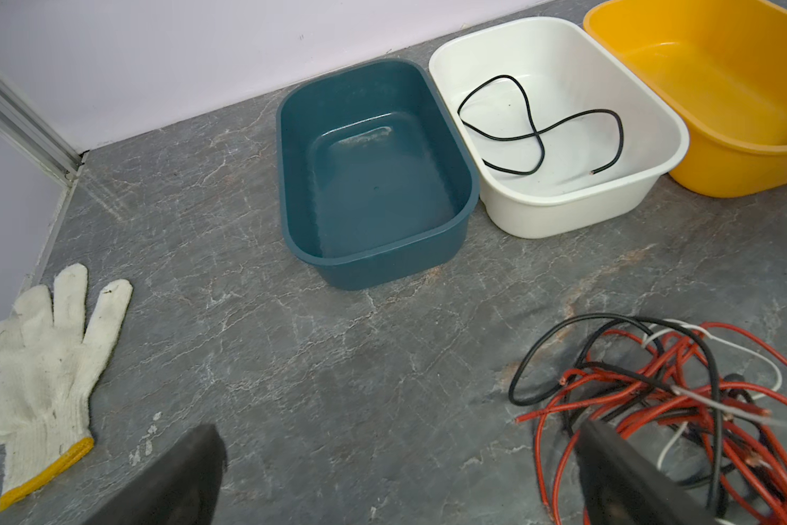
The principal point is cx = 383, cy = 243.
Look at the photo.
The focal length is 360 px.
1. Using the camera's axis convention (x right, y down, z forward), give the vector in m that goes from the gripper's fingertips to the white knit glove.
(-0.316, 0.049, 0.239)
